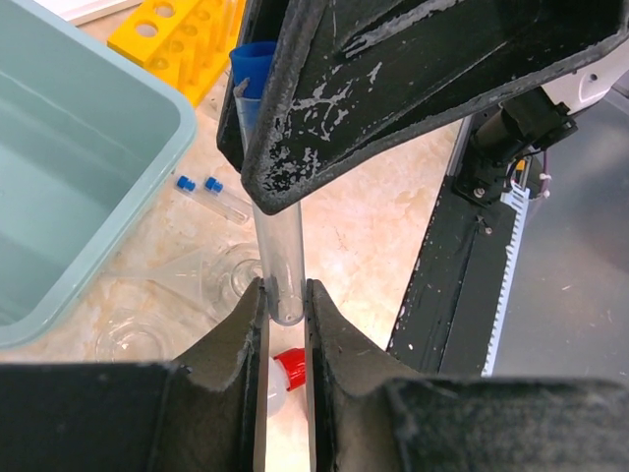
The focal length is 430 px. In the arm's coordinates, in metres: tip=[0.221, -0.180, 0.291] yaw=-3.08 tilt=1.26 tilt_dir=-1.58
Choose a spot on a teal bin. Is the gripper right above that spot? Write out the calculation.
Teal bin: pixel (28, 135)
Spot straight below the gripper: (221, 363)
Gap right in the picture: about -0.207 m
Gap up in the picture: about 0.211 m
Picture right, in the arm's axes = (cos(yaw), sin(yaw)) = (cos(-3.08), sin(-3.08)) = (-0.998, -0.062)
Picture up, in the arm's axes = (-sin(yaw), cos(yaw)) = (0.062, -0.998)
Move = gap right * picture right + gap up * picture up = -0.207 * (-0.998, -0.062) + 0.211 * (0.062, -0.998) = (0.220, -0.198) m
Target = tip + move = (0.221, -0.180) + (0.220, -0.198) = (0.441, -0.378) m
Distance to move = sqrt(0.220^2 + (-0.198)^2) = 0.296 m
Lined up (within 0.02 m)? 0.296 >= 0.02, so no
